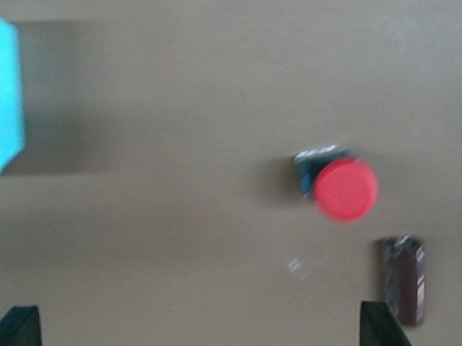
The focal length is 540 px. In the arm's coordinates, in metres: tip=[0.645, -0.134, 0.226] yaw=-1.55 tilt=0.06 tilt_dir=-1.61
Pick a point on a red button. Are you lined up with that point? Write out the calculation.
Red button: at (346, 189)
Spot straight below the gripper: (205, 167)
Error right in the image: about 0.086 m
Error up in the image: about -0.001 m
Image right, in the arm's axes = (cos(yaw), sin(yaw)) = (cos(-1.55), sin(-1.55)) = (0.021, -1.000)
Image up, in the arm's axes = (-sin(yaw), cos(yaw)) = (1.000, 0.021)
Move = error right * image right + error up * image up = 0.086 * (0.021, -1.000) + (-0.001) * (1.000, 0.021) = (0.001, -0.086) m
New position = tip + move = (0.645, -0.134) + (0.001, -0.086) = (0.646, -0.220) m
Length of the move = sqrt(0.001^2 + (-0.086)^2) = 0.086 m
Lined up (within 0.02 m)? 0.086 >= 0.02, so no
